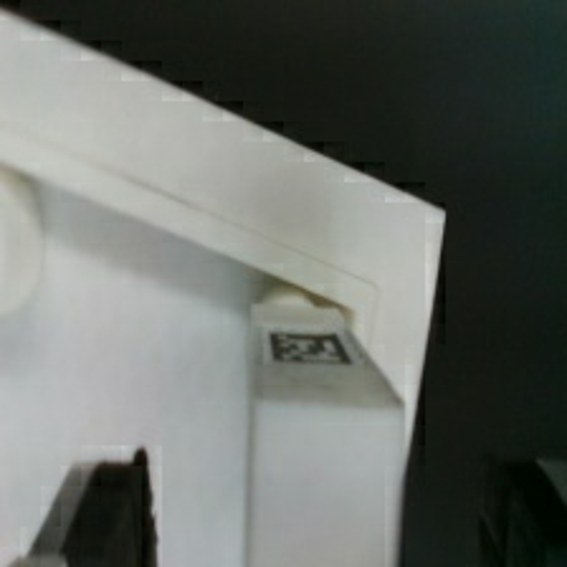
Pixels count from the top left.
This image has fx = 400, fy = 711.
How far away from the viewer does point (520, 39) sit? Use a full sentence.
The depth at point (520, 39) is 6.8 inches.

Please give distance of point (213, 244) from point (520, 39). Use a full sentence.
A string stretched from point (213, 244) to point (520, 39) would measure 5.5 inches.

the depth at point (231, 472)? Use a full sentence.
Looking through the camera, point (231, 472) is about 6.7 inches away.

What's the range from the camera to point (515, 117)? Use a full sentence.
The estimated depth of point (515, 117) from the camera is 6.8 inches.

